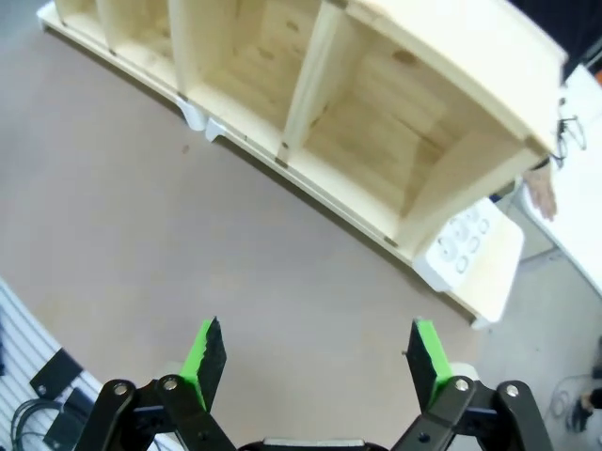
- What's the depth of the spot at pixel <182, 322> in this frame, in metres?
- 0.436 m.
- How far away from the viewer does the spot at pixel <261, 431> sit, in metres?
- 0.412 m.
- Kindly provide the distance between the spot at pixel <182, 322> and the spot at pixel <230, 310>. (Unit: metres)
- 0.069 m.
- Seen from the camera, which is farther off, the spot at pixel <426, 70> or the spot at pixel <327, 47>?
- The spot at pixel <426, 70>.
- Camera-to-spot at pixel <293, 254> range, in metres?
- 0.500 m.
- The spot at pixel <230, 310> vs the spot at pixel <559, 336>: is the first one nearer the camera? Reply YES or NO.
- YES.
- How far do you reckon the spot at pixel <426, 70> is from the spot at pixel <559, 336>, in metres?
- 2.057 m.
